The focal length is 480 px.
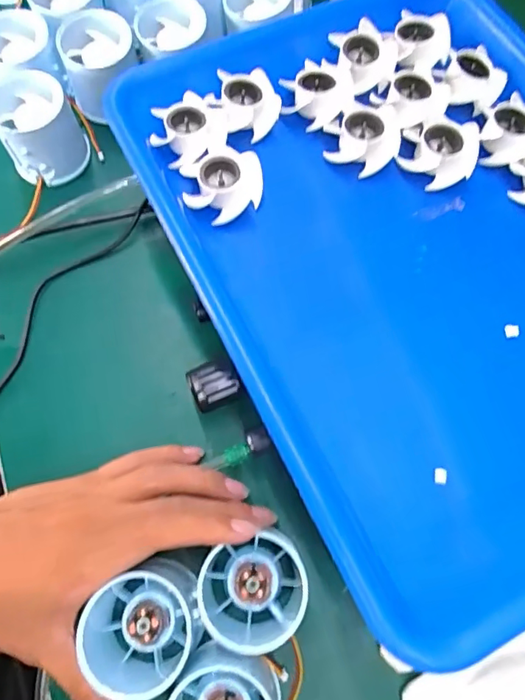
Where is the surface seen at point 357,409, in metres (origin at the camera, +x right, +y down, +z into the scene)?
(0.049, 0.031, 0.248)

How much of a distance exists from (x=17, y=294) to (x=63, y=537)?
17.4cm

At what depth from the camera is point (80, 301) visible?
33.0 cm

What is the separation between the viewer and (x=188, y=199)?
270 mm

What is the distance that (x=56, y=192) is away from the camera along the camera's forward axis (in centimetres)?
36.2

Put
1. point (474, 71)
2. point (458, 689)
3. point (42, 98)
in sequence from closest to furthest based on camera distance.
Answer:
point (458, 689)
point (474, 71)
point (42, 98)

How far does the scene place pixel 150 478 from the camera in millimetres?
253

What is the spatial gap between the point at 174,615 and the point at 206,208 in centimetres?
21.6

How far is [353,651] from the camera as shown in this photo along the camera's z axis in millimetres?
260

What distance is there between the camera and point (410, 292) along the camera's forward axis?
269 mm

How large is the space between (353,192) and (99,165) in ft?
0.652

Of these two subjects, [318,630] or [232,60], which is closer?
[318,630]

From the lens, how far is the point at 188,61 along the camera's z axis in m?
0.294

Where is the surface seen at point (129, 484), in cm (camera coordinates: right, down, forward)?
(-7.0, 7.1, 25.2)

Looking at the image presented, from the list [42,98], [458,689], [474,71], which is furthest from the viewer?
[42,98]

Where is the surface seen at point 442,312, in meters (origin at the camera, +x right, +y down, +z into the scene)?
(0.099, -0.021, 0.265)

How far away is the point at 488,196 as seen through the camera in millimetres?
284

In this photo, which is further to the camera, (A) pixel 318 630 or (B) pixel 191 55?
(B) pixel 191 55

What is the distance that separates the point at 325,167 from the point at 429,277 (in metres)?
0.089

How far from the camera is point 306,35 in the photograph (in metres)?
0.311

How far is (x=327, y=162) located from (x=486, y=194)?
9.6 centimetres

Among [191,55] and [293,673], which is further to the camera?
[191,55]

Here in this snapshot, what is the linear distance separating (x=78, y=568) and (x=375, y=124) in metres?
0.282
